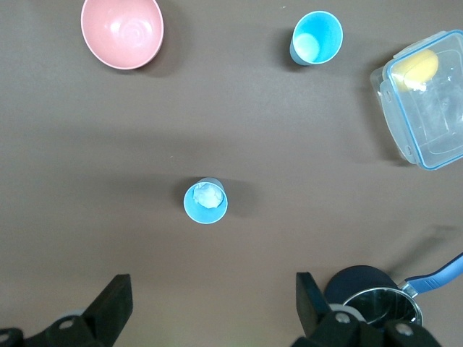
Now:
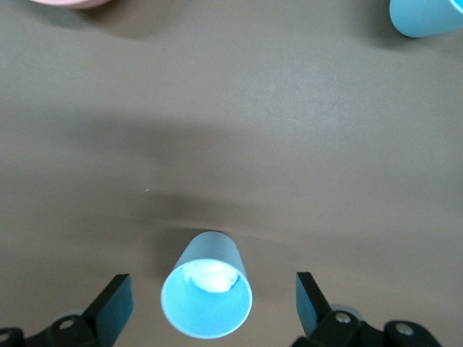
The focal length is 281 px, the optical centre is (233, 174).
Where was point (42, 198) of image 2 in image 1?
[115, 165]
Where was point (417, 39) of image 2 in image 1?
[307, 65]
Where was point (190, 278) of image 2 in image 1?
[198, 201]
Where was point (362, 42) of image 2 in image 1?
[278, 69]
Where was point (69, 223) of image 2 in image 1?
[130, 178]
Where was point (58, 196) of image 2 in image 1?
[123, 164]
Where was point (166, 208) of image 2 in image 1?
[182, 166]
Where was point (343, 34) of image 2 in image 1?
[268, 66]
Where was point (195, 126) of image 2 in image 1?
[195, 120]
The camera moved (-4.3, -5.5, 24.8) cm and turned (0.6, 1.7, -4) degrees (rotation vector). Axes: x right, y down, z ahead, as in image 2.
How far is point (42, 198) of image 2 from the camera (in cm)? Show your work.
In image 1: (115, 165)
Lens distortion: small
Corrected for the turn = (115, 165) rotated by (-0.6, -1.7, 4) degrees = (106, 159)
Parallax in x = 106 - 42 = 64 px
Pixels from centre = 106 - 233 = -127 px
Depth = (focal length × move right - pixels from centre × move ahead) / parallax = (281 × (-4.3) - (-127) × 24.8) / 64 = (-1208.3 - (-3149.6)) / 64 = 1941.3 / 64 = 30.3 cm
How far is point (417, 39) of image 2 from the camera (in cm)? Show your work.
In image 1: (307, 65)
Lens distortion: small
Corrected for the turn = (307, 65) rotated by (-0.6, -1.7, 4) degrees = (305, 74)
Parallax in x = 305 - 417 = -112 px
Pixels from centre = 305 - 233 = 72 px
Depth = (focal length × move right - pixels from centre × move ahead) / parallax = (281 × (-4.3) - 72 × 24.8) / (-112) = (-1208.3 - 1785.6) / (-112) = -2993.9 / (-112) = 26.7 cm
